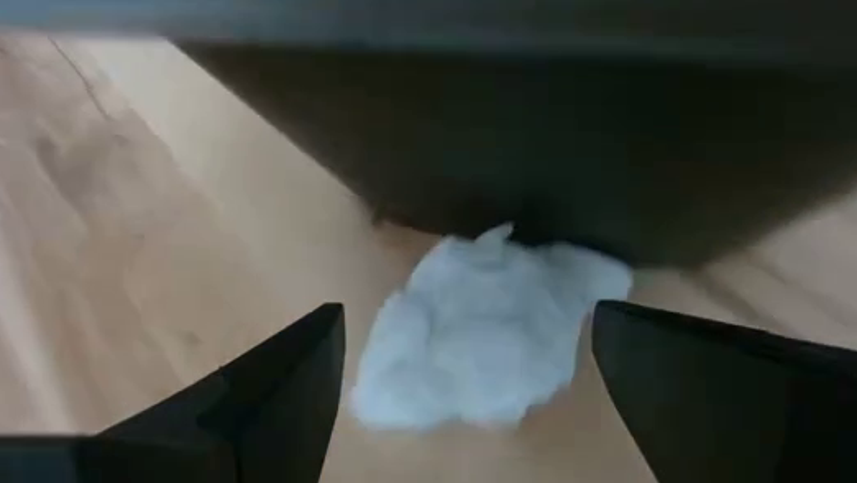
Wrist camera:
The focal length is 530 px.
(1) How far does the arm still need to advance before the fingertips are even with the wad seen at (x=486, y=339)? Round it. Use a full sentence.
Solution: The remaining forward travel before the fingers are even with the wad seen at (x=486, y=339) is 2 cm.
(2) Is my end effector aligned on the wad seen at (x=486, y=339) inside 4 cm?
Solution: Yes
